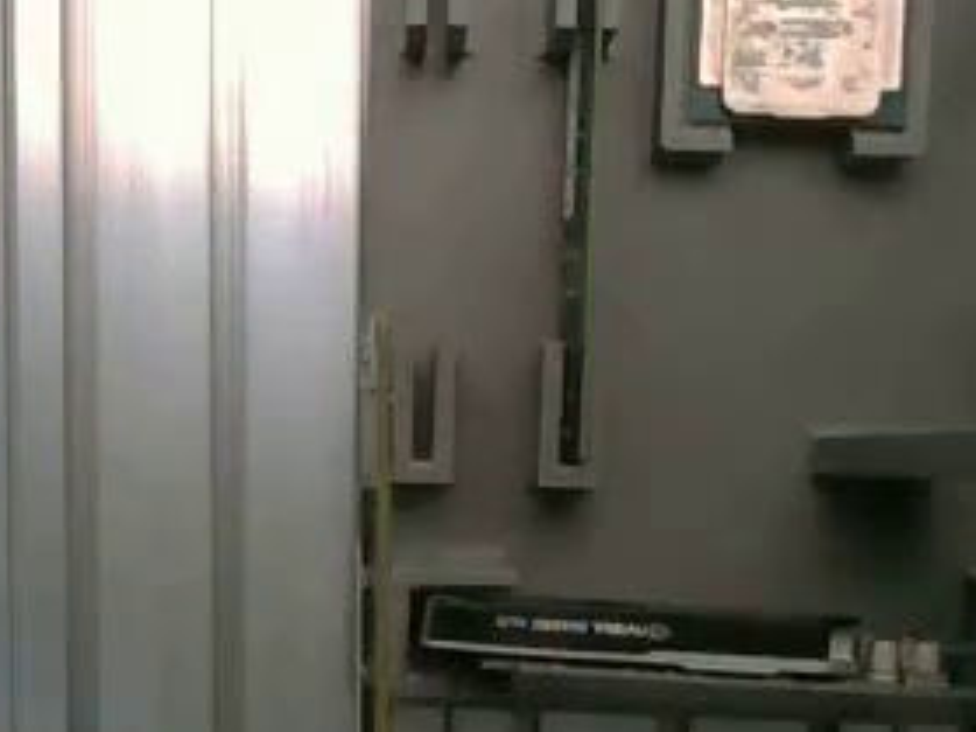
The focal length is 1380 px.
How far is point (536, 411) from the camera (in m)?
0.353
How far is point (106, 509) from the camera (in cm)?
36.8
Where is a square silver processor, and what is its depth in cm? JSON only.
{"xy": [799, 12], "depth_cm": 33.3}
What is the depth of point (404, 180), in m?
0.355
